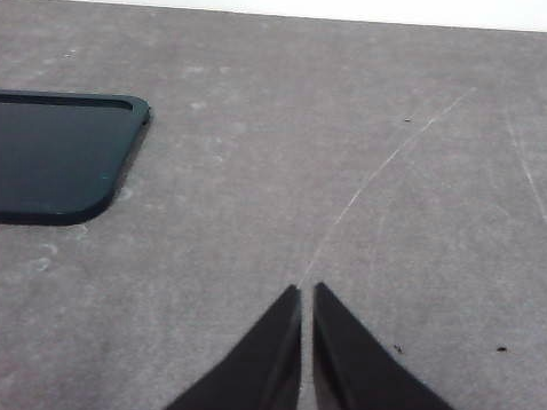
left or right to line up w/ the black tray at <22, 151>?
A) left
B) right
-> A
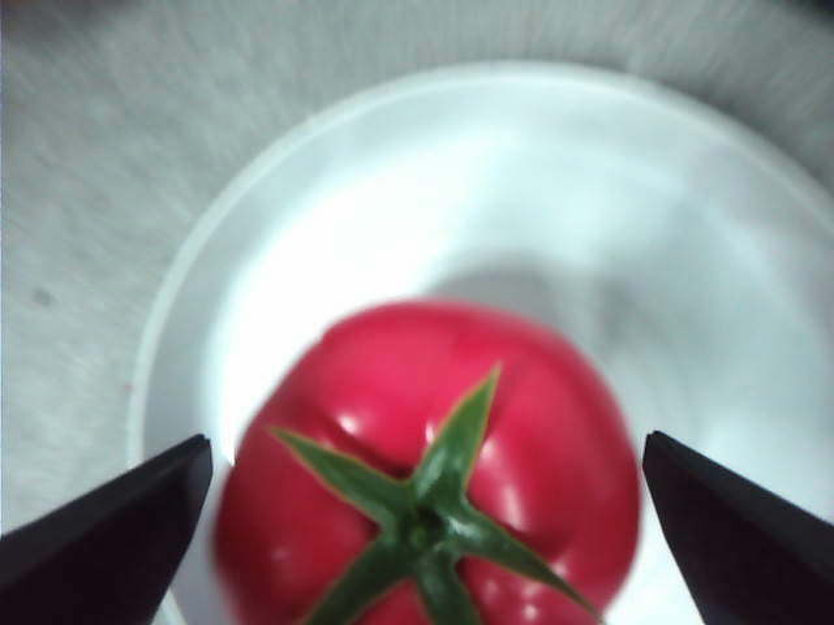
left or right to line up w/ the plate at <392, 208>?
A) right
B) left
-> B
